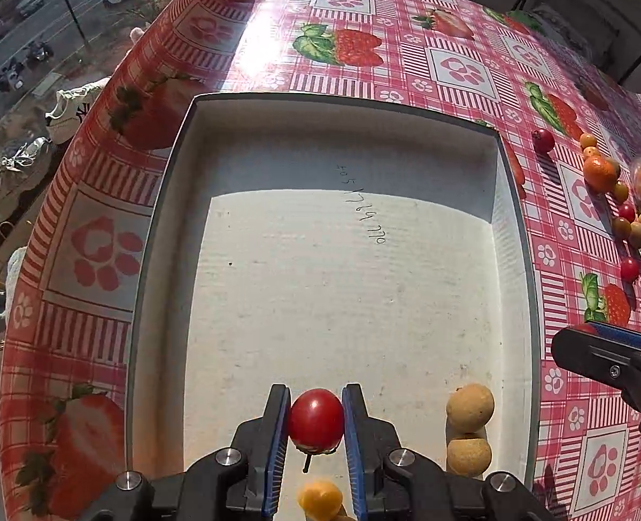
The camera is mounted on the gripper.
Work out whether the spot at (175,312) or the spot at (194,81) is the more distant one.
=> Looks like the spot at (194,81).
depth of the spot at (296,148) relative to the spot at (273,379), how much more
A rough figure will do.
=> About 5 cm further away.
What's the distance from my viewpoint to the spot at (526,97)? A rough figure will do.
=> Close to 29 cm.
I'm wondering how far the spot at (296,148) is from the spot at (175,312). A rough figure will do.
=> It comes to 13 cm.
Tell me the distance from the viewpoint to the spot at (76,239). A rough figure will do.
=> I'd say 16 cm.
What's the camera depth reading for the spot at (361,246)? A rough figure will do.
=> 19 cm, roughly.
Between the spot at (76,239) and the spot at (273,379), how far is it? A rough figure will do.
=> I'd say 14 cm.
